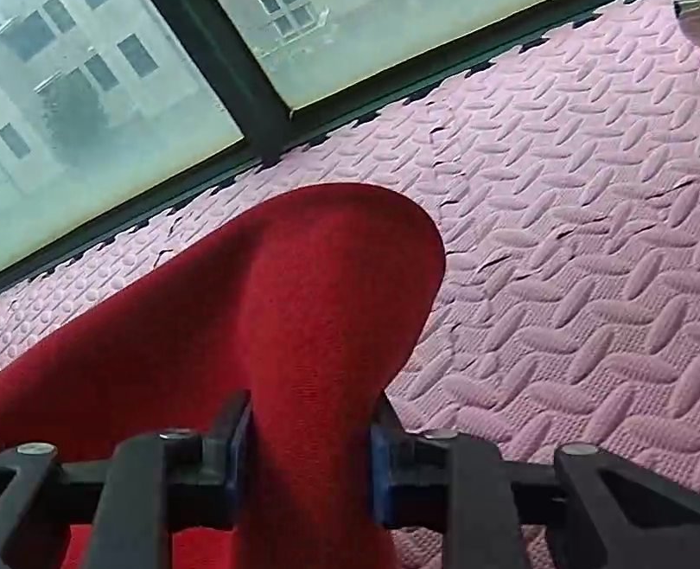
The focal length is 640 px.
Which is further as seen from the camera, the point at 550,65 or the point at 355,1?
the point at 355,1

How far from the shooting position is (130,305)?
0.171 metres

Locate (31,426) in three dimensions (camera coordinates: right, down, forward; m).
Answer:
(-0.107, 0.050, 0.195)

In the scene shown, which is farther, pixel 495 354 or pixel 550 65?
pixel 550 65

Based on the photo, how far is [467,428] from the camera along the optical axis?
0.284 m

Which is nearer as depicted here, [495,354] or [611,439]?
[611,439]

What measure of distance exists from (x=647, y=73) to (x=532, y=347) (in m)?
0.250

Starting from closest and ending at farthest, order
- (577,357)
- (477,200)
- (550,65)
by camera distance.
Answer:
(577,357)
(477,200)
(550,65)

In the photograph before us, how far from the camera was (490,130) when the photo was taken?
467 mm

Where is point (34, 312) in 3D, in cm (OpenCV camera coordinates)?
(-36.1, 3.6, 67.5)

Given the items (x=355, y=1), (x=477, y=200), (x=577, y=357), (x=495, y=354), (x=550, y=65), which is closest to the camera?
(x=577, y=357)

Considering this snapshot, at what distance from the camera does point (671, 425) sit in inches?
8.97

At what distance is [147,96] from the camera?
0.668 meters

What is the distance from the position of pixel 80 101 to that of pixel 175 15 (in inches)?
7.41

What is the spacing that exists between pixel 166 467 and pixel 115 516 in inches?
0.69

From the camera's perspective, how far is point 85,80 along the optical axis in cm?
65.9

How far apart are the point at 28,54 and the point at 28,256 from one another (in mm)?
311

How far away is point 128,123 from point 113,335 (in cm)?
58.7

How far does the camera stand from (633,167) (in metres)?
0.352

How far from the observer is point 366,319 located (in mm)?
137

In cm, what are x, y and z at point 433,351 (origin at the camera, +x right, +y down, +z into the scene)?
(4.3, 3.5, 33.3)

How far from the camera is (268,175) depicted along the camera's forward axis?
614 mm

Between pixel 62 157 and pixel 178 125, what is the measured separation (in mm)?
167
